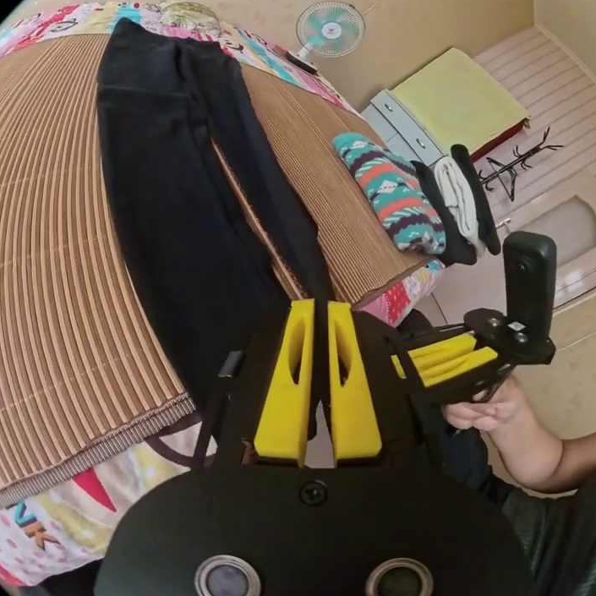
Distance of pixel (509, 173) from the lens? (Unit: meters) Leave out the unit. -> 1.520
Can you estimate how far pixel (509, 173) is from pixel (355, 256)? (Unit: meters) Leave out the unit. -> 2.438
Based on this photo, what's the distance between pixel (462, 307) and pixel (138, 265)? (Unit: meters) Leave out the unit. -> 2.912
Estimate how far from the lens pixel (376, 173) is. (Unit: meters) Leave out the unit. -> 0.571
